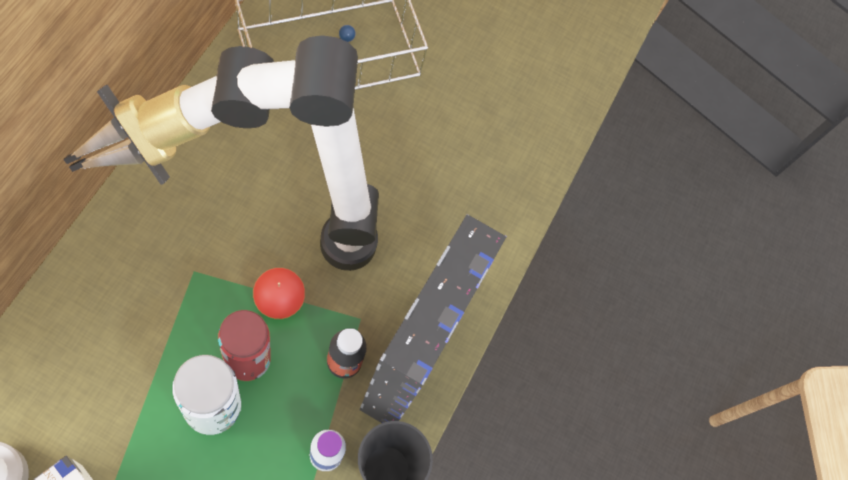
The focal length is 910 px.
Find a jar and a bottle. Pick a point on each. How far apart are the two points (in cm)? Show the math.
Jar: at (245, 344), depth ≈ 108.5 cm
Bottle: at (346, 353), depth ≈ 113.4 cm
Difference in the image plane ≈ 11.8 cm
Depth difference = 113.4 - 108.5 = 4.9 cm
Straight-line distance = sqrt(difference in the image plane^2 + depth difference^2) = sqrt(11.8^2 + 4.9^2) = 12.8 cm
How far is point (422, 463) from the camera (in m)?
1.13
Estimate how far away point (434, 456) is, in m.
2.15
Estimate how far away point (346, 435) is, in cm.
119.7
